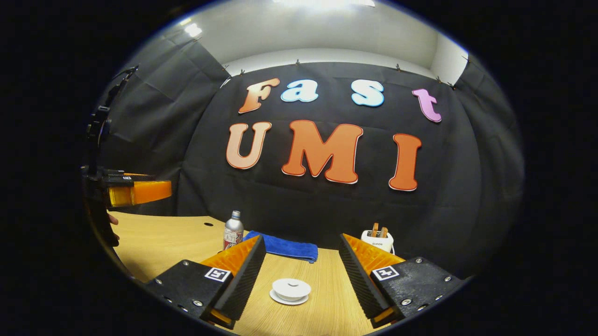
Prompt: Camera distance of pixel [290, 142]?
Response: 778mm.

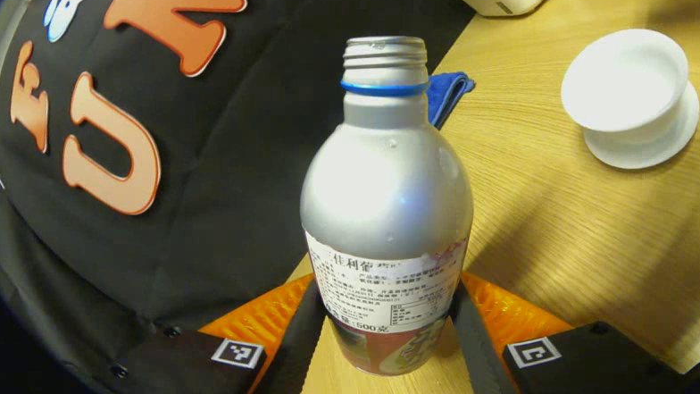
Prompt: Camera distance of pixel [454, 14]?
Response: 469mm.

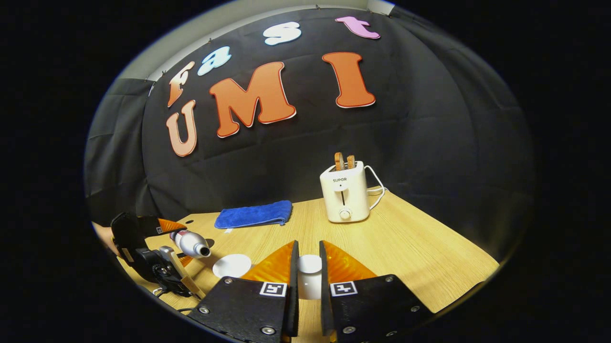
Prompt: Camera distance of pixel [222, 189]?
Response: 691mm.

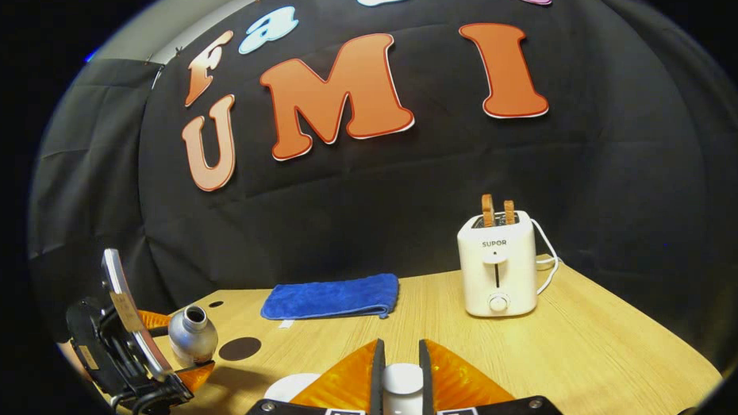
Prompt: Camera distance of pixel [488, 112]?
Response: 484mm.

